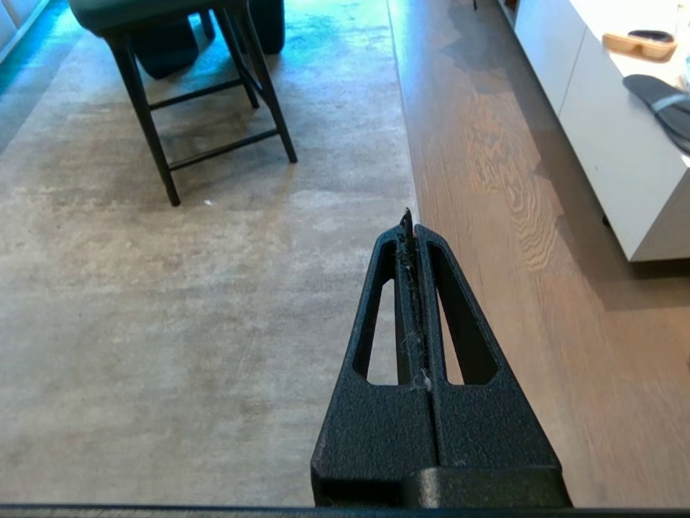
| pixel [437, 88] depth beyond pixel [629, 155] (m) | 0.72 |
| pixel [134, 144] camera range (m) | 1.69 |
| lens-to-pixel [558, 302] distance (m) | 1.14 |
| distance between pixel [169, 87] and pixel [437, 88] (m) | 1.06 |
